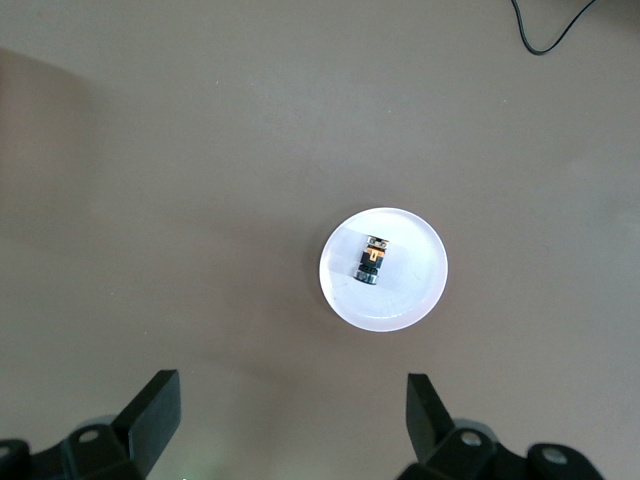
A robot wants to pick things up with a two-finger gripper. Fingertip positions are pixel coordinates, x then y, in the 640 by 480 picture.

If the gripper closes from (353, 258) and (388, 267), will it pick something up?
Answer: Yes

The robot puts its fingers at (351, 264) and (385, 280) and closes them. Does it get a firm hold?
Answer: Yes

